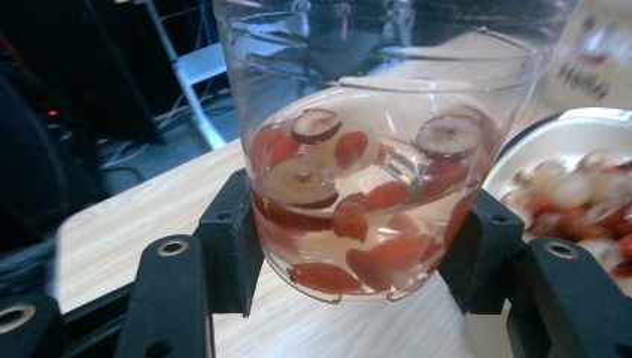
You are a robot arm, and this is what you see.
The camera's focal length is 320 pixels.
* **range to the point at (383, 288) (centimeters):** 8
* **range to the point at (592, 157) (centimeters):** 19
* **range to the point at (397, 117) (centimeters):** 6
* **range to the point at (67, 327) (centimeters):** 6
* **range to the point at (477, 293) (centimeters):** 8
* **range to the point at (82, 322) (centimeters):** 6
